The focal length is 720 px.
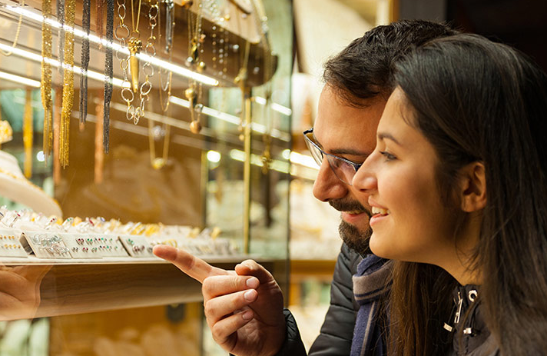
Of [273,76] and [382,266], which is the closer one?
[382,266]

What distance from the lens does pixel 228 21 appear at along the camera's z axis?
142 centimetres

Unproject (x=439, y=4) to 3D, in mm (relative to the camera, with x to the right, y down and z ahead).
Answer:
(561, -588, 2437)

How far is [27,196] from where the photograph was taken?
1.09 meters

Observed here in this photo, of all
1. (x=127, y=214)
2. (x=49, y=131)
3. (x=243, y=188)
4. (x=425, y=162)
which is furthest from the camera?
(x=243, y=188)

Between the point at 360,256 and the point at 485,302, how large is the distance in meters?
0.52

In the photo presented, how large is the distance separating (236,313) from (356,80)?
15.7 inches

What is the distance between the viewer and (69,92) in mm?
952

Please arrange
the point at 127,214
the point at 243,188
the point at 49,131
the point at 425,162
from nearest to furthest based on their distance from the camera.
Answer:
the point at 425,162 → the point at 49,131 → the point at 127,214 → the point at 243,188

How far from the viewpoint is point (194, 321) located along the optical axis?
1.52m

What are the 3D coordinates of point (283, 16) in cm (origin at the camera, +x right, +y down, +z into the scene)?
(3, -39, 176)

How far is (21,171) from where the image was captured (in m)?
1.10

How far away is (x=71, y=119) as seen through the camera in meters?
0.97

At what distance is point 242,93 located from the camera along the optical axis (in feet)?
5.03

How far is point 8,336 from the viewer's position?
116 centimetres

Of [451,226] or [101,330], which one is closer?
[451,226]

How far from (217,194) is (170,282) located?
1.32 ft

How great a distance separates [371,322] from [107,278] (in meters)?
0.41

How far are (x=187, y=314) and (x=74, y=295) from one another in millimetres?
484

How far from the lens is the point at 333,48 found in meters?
2.40

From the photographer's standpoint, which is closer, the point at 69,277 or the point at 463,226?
the point at 463,226

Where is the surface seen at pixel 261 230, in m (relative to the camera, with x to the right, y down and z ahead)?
(-0.03, 0.12, 1.68)

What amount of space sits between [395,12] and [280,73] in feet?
3.04
